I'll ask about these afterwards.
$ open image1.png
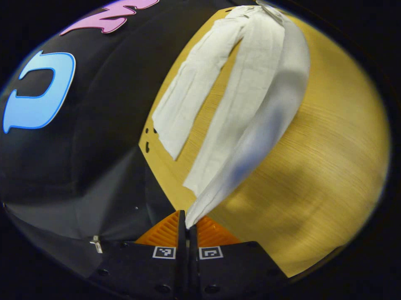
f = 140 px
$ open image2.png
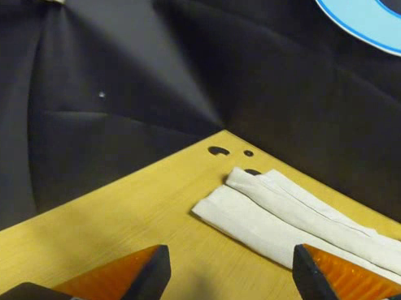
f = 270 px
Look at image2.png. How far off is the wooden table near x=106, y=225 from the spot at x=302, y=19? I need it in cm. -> 46.2 cm
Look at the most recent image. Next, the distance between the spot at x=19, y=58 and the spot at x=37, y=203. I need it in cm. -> 46.7 cm
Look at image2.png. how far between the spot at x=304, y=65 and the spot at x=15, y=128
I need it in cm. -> 66.7 cm
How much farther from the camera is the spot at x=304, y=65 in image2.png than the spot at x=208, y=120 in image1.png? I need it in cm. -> 15.4 cm
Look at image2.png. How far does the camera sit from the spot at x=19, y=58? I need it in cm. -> 44.0 cm
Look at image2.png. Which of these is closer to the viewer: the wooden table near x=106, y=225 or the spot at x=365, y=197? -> the wooden table near x=106, y=225
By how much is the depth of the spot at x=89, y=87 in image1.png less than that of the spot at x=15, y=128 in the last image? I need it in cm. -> 25.8 cm
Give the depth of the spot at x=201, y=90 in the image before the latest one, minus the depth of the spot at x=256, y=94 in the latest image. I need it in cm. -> -21.6 cm
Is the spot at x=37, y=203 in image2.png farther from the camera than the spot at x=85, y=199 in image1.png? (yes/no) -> yes
